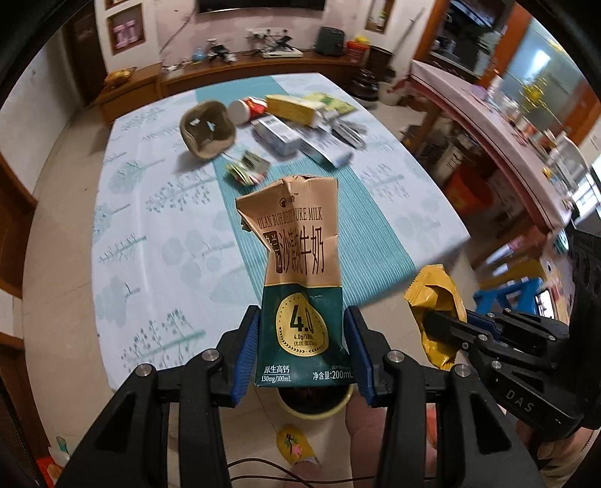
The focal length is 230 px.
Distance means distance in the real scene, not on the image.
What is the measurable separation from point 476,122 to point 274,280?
46.21 inches

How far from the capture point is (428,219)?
36.4cm

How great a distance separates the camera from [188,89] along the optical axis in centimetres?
122.2

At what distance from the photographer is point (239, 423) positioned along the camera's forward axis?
2.274 feet

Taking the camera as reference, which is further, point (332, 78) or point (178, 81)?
point (332, 78)

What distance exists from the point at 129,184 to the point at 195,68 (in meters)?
1.61

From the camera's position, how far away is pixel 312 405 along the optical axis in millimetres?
655

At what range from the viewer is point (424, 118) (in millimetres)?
1046

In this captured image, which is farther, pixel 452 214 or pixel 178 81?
pixel 178 81

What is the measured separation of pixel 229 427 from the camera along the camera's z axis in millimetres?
681

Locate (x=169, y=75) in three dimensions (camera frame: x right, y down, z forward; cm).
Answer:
(-96.7, -132.6, 111.7)

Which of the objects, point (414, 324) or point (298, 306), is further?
point (414, 324)

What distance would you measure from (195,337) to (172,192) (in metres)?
0.23

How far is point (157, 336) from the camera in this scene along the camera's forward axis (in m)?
0.23

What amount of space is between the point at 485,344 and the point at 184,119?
0.43 metres

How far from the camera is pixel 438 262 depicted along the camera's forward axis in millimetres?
351

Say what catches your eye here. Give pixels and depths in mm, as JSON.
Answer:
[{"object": "dark round bin", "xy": [314, 404], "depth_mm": 661}]

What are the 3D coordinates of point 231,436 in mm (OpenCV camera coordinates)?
(-263, 708, 663)
